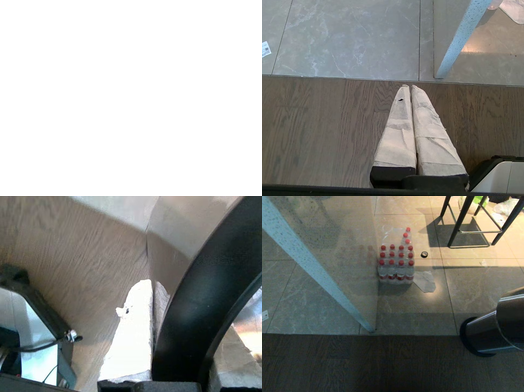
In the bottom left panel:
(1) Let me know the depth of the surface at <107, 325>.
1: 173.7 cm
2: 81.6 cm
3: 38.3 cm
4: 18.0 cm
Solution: 2
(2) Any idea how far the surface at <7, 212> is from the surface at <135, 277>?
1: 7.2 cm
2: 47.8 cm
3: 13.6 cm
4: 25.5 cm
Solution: 2
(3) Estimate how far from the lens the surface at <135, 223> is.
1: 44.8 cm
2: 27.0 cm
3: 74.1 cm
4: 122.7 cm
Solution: 3
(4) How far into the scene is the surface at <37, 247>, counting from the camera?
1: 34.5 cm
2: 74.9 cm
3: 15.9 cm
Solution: 2
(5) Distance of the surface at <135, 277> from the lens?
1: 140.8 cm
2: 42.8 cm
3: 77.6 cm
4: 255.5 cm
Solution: 3
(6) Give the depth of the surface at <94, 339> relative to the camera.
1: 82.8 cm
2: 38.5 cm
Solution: 1
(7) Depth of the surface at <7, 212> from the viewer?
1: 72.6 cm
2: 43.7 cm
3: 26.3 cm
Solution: 1
